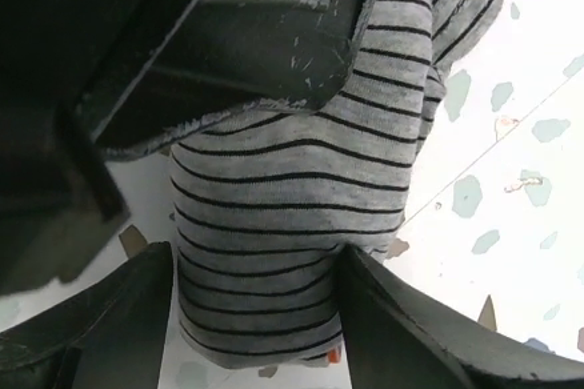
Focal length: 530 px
[request] Could you tell me how far to the left or right the fabric at <276, 189> is from the fingers? Answer in a sentence.
[reply] The off-center distance of the fabric at <276, 189> from the gripper centerline is 0.6cm to the right.
